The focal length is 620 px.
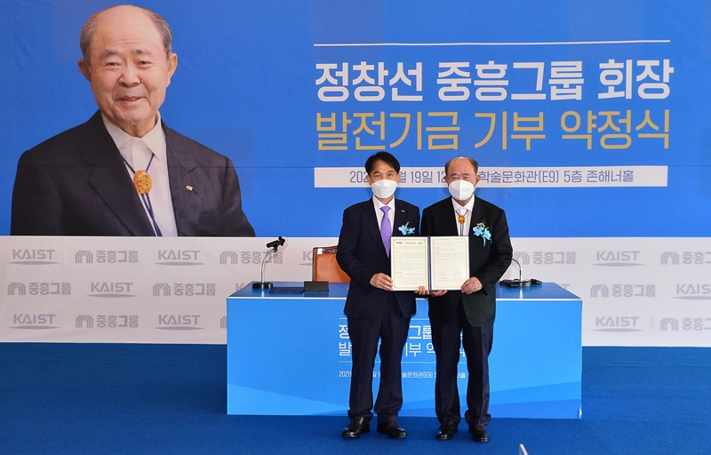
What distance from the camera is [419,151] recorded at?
5.52m

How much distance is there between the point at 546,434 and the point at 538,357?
440 mm

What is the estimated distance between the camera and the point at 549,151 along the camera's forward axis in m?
5.46

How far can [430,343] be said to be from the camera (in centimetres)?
365

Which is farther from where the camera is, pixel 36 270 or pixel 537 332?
pixel 36 270

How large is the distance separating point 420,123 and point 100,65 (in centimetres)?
295

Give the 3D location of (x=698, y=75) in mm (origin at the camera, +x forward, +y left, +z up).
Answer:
(5344, -2968, 1320)

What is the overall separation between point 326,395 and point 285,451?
60cm

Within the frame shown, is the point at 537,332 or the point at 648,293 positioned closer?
the point at 537,332

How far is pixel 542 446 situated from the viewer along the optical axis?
3.12 m

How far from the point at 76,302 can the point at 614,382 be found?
15.1 feet

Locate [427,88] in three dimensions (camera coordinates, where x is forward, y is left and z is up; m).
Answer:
(5.49, -0.64, 1.24)

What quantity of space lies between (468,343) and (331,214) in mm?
2637

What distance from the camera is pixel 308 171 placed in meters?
5.60

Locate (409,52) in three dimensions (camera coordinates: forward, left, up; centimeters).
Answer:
(548, -48, 155)

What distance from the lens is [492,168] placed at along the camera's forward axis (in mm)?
5492

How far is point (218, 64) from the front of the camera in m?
5.61

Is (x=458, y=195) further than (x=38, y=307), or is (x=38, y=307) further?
(x=38, y=307)

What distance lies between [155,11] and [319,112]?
1.77m

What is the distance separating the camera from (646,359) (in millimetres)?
4926

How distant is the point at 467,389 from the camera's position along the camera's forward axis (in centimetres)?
344
